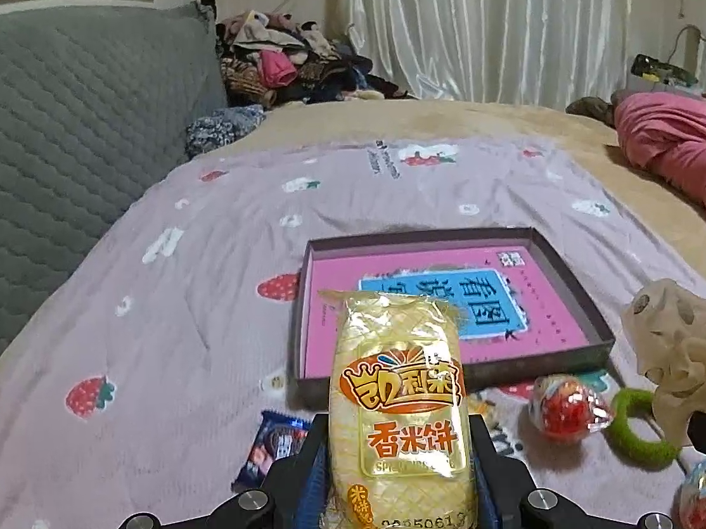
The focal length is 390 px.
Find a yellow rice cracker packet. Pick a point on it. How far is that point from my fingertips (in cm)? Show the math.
Where the fingertips would meet: pixel (401, 425), depth ≈ 13.1 cm
Yellow rice cracker packet: pixel (402, 497), depth ≈ 9.1 cm
Ahead = object depth - fingertip depth = 9.1 - 13.1 = -4.0 cm
Right of the fingertips ≈ 0.0 cm
Down from the fingertips ≈ 0.8 cm
Distance = √(ahead² + right² + down²) = √((-4.0)² + 0.0² + 0.8²) = 4.1 cm
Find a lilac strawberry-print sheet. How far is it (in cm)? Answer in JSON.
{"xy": [128, 400], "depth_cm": 30.8}
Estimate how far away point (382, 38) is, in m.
1.980
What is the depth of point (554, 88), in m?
2.363
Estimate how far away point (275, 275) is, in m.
0.473
